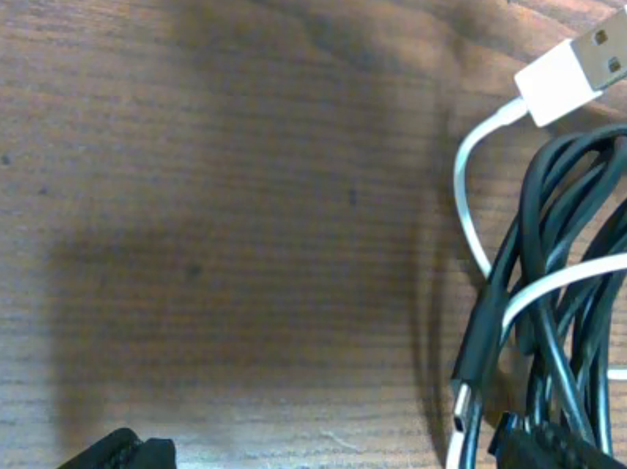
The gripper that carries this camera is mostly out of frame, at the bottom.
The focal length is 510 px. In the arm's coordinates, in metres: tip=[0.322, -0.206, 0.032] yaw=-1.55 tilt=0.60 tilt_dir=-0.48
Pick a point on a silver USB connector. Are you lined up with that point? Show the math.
Silver USB connector: at (616, 49)
Going straight down, the gripper lands at: (280, 414)
Error right in the picture ≈ 0.055 m
Error up in the picture ≈ 0.081 m
Picture right, in the arm's axes = (cos(yaw), sin(yaw)) = (cos(-1.55), sin(-1.55)) = (0.021, -1.000)
Picture up, in the arm's axes = (-sin(yaw), cos(yaw)) = (1.000, 0.021)
Move = error right * picture right + error up * picture up = 0.055 * (0.021, -1.000) + 0.081 * (1.000, 0.021) = (0.082, -0.053) m
Goal = tip + move = (0.322, -0.206) + (0.082, -0.053) = (0.404, -0.259) m
Distance to move = sqrt(0.082^2 + (-0.053)^2) = 0.098 m
Lined up (within 0.02 m)? 0.098 >= 0.02, so no
